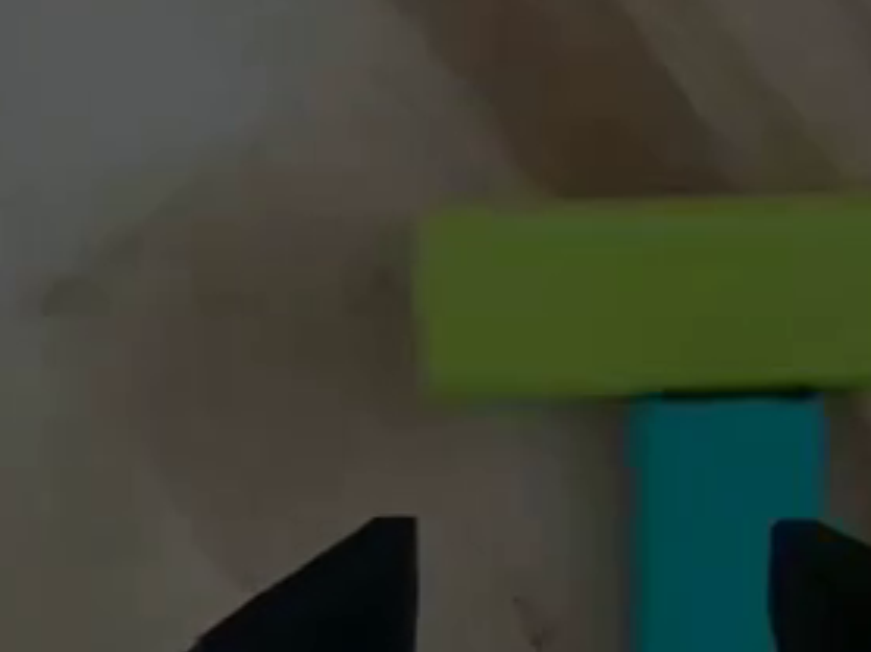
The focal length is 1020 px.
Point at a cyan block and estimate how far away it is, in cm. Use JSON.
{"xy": [719, 634], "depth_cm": 13.8}
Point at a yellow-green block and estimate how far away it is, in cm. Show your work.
Location: (719, 296)
Endpoints: (715, 199), (723, 390)
Size in pixels = sqrt((723 - 715)**2 + (390 - 199)**2) = 191 px
Real size ~ 2.4 cm
Depth = focal length * real size / size in pixels = 1020 * 2.4 / 191 = 12.8 cm
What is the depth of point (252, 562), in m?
0.15
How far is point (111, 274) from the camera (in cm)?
14.1
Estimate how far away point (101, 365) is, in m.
0.14
